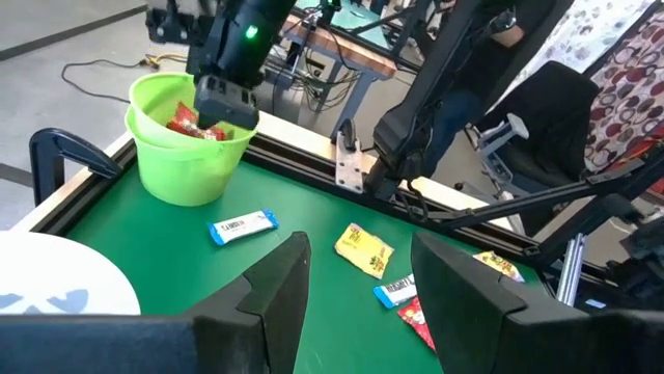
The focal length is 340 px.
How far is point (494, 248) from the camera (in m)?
0.634
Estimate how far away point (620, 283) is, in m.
0.708
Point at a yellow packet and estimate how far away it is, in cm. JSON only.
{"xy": [360, 247], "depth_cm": 49.3}
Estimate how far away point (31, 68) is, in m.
1.824
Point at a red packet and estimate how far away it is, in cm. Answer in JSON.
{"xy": [411, 315], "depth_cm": 43.3}
